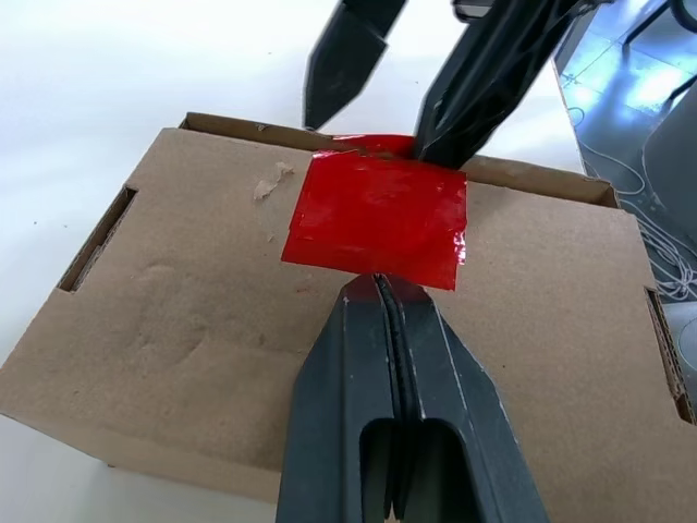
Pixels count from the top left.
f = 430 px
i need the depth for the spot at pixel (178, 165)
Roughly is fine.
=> ~5in
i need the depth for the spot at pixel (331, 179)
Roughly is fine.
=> ~5in
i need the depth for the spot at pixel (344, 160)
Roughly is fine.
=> ~5in
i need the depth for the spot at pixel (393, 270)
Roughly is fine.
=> ~4in
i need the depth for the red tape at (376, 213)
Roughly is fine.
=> ~5in
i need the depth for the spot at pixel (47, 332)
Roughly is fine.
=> ~4in
